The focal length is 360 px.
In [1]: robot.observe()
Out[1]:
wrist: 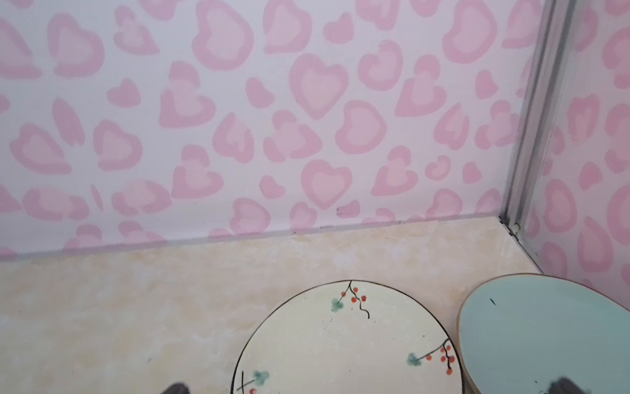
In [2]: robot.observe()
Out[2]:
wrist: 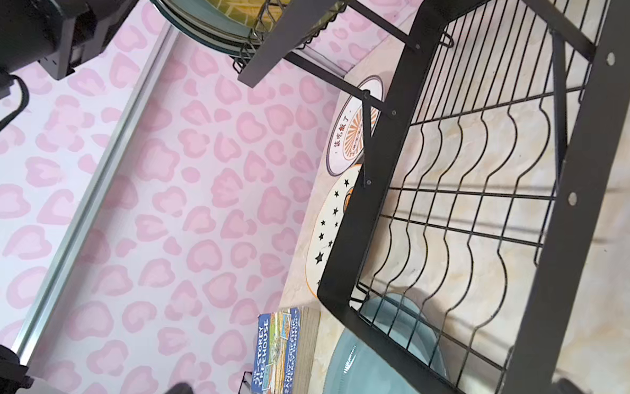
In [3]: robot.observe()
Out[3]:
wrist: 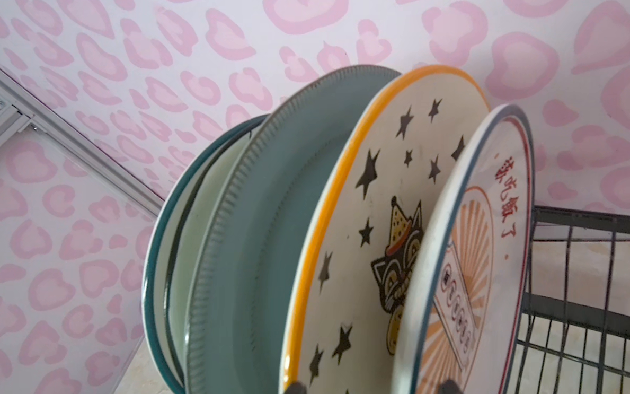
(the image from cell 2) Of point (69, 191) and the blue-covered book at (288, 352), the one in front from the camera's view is the blue-covered book at (288, 352).
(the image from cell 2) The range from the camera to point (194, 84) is 86 cm.
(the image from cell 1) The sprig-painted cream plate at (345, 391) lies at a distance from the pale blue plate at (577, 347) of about 23 cm.
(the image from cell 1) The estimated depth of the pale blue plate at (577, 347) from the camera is 32 cm.
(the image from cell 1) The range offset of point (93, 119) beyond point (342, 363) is 14 cm.
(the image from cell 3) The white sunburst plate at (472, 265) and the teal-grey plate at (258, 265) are 10 cm apart.
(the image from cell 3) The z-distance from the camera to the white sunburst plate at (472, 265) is 17 cm.
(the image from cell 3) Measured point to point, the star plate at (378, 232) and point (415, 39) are 29 cm apart.
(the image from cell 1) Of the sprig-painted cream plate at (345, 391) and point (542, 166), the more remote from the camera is point (542, 166).
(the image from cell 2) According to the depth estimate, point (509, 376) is 19 cm from the camera.
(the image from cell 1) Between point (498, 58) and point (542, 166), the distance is 16 cm.
